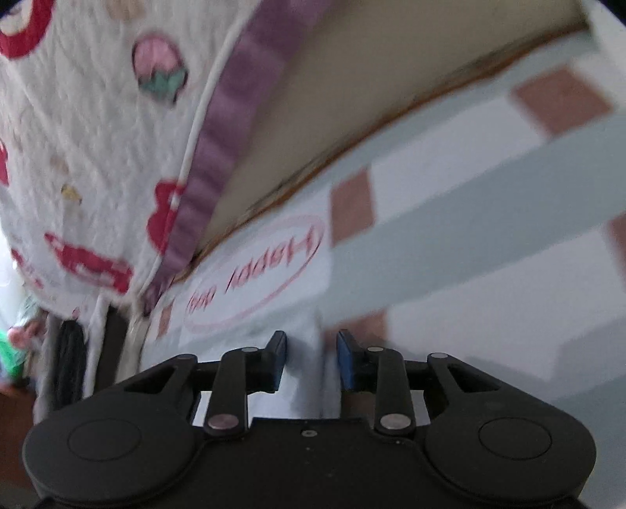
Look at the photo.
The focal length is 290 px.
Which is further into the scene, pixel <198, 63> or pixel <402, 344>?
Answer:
Pixel <198, 63>.
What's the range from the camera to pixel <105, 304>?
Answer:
Approximately 52 centimeters.
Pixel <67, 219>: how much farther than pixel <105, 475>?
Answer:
Approximately 39 centimeters.
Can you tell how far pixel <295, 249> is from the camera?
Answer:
Approximately 28 centimeters.
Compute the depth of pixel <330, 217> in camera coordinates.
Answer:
Approximately 26 centimeters.
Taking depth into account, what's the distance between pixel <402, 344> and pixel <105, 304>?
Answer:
Approximately 63 centimeters.
